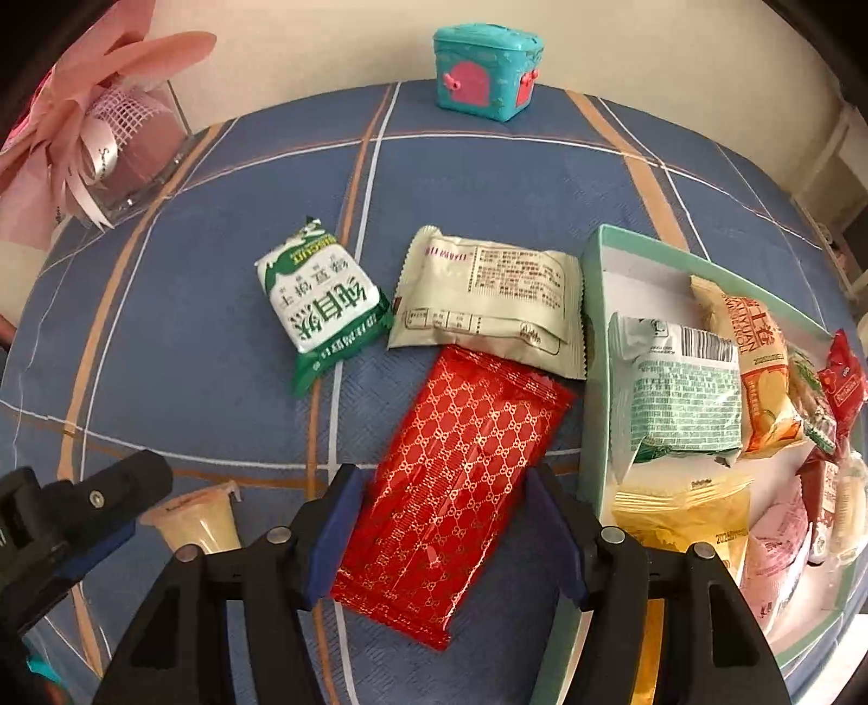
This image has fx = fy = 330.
Edge to edge, the red patterned packet near (441, 498) spans 5.0 centimeters.
In the real scene, the beige packet near (510, 302) and the green biscuit packet near (320, 294) are separated by 7.5 centimeters, point to point.
Measured along its longest side, the beige packet near (510, 302) is about 8.2 centimeters.
